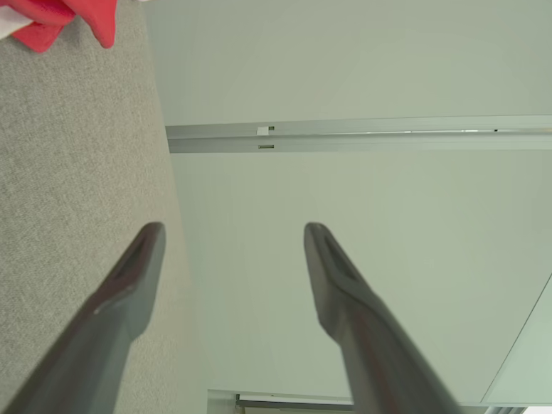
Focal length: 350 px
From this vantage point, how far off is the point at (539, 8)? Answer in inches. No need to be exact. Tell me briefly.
About 25 in from the camera.
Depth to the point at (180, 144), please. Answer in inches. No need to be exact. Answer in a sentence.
The depth is 30 in.
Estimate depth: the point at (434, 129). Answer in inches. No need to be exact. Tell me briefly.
Maybe 30 in.
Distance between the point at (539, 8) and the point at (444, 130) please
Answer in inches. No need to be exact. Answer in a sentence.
They're about 9 in apart.
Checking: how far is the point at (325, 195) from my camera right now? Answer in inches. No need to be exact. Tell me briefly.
Somewhere near 33 in.
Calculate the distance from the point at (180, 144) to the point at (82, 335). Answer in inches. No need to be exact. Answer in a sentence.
It's about 30 in.
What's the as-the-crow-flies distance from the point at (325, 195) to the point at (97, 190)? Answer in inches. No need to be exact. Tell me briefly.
Straight line: 26 in.
